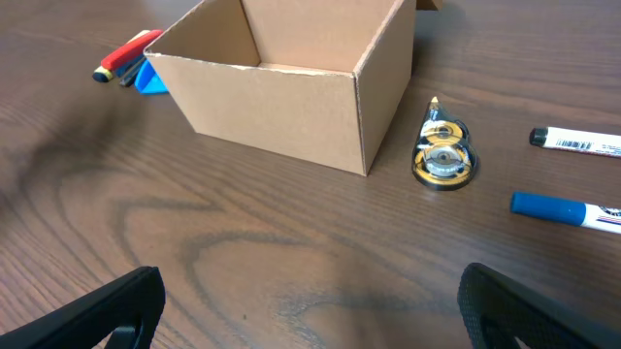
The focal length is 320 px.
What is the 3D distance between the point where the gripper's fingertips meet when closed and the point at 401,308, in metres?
0.125

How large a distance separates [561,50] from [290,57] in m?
0.276

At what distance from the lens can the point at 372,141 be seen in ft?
0.821

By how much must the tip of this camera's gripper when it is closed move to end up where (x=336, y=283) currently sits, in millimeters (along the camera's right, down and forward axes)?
(19, 39, 117)

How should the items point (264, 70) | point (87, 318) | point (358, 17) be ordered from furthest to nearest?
point (358, 17) > point (264, 70) > point (87, 318)

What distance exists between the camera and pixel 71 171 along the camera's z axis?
1.122ft

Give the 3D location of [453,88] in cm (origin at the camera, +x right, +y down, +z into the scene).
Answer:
(14.1, -8.2, 30.3)

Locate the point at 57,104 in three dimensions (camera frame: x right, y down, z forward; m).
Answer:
(-0.354, -0.098, 0.441)

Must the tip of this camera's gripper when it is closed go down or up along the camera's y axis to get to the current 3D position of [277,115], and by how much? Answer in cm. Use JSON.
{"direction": "up", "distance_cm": 7.8}

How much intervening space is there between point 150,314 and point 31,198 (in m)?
0.342

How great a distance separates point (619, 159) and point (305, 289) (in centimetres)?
24.4

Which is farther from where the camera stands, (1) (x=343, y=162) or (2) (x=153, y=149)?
(2) (x=153, y=149)

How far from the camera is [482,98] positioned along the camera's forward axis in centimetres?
28.8

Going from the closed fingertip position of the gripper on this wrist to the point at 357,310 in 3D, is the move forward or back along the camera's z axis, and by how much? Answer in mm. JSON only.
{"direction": "forward", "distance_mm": 104}

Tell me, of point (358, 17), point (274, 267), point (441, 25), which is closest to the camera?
point (274, 267)

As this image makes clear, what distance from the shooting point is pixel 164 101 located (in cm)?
39.1

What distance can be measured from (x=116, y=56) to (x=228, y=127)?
0.810 feet

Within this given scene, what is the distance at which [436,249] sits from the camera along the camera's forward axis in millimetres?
212

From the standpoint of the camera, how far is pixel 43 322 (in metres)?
0.062

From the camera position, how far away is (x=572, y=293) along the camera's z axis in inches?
7.12

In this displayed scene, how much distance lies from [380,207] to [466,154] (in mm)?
77

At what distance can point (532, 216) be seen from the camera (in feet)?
0.695

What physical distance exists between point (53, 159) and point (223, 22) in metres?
0.253

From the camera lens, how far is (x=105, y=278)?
25.0 centimetres

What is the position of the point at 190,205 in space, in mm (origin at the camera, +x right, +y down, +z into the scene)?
(-104, 28, 279)

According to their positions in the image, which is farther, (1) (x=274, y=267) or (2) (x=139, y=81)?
(2) (x=139, y=81)

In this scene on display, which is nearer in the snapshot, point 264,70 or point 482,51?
point 264,70
